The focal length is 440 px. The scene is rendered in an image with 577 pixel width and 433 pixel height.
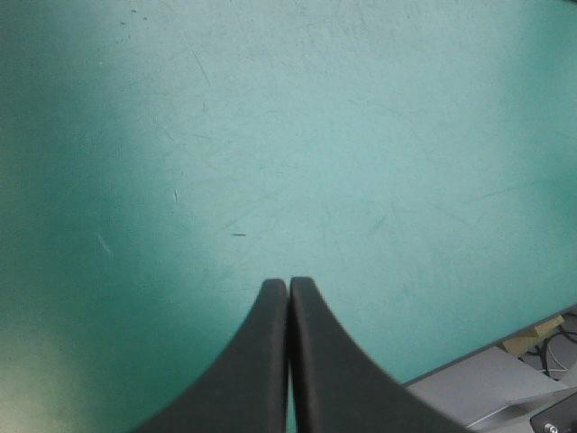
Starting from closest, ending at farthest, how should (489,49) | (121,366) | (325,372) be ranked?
1. (325,372)
2. (121,366)
3. (489,49)

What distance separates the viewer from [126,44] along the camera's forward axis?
33.3 centimetres

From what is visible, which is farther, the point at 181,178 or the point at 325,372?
the point at 181,178

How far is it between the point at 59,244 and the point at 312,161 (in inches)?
7.07

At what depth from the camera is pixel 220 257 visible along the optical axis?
304mm

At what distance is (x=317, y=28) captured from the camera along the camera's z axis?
362 mm

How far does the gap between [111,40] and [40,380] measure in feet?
0.77

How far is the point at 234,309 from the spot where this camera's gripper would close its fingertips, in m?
0.19

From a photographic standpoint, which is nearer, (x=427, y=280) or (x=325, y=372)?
(x=325, y=372)

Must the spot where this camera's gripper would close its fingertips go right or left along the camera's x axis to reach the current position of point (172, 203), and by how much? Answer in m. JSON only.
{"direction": "left", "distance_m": 0.079}

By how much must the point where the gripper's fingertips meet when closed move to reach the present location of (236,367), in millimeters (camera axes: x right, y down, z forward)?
(-10, -2, -44)

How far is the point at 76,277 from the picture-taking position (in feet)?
0.94

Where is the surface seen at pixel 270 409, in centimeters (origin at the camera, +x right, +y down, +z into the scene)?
(-0.2, 3.0, 6.3)

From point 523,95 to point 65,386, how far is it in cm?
40.1

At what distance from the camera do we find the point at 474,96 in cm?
36.9

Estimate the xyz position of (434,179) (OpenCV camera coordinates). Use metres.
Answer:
(0.115, -0.011, 0.345)

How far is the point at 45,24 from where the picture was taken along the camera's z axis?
0.33 metres

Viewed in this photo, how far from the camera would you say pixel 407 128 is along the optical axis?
0.35 metres

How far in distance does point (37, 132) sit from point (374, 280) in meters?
0.25

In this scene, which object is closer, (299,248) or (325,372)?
(325,372)

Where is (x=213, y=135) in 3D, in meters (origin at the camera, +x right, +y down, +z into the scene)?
(-0.052, -0.043, 0.324)

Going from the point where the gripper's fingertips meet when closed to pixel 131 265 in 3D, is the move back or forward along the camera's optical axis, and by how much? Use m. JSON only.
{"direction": "forward", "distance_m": 0.173}

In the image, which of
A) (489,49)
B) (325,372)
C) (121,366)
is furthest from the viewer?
(489,49)

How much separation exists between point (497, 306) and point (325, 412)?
31.2 cm

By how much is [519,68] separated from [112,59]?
1.085ft

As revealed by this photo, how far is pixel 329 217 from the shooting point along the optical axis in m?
0.32

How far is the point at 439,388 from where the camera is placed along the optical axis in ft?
1.02
